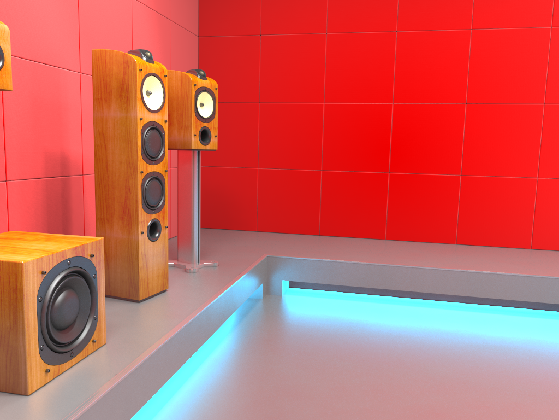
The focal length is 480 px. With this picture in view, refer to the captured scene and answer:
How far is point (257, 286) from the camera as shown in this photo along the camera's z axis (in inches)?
110

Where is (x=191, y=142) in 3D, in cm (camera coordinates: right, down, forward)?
(-45, -34, 246)

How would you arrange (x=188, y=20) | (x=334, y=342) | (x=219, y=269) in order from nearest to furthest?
(x=334, y=342), (x=219, y=269), (x=188, y=20)

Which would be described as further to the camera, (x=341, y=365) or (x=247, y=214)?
(x=247, y=214)

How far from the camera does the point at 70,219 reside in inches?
92.8

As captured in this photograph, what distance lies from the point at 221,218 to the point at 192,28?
1.47 metres

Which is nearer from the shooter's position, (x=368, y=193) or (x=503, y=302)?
(x=503, y=302)

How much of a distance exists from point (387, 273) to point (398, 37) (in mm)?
1712

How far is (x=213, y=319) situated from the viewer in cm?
211

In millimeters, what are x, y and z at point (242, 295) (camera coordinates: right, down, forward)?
(-194, 440, 2509)

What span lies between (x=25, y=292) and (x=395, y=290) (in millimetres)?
2298

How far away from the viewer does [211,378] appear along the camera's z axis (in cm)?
192

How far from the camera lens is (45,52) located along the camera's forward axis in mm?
2126

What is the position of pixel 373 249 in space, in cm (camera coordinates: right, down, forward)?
(64, 26, 327)

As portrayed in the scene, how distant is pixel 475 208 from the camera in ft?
11.3

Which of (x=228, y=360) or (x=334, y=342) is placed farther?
(x=334, y=342)

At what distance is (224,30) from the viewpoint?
371 cm

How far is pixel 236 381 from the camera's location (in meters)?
1.90

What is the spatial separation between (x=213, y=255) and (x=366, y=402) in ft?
4.81

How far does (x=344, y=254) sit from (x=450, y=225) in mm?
929

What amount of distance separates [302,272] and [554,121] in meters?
2.00

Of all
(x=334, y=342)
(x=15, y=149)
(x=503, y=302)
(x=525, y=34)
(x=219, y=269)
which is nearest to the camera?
(x=15, y=149)

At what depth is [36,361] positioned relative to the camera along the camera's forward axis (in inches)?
50.8
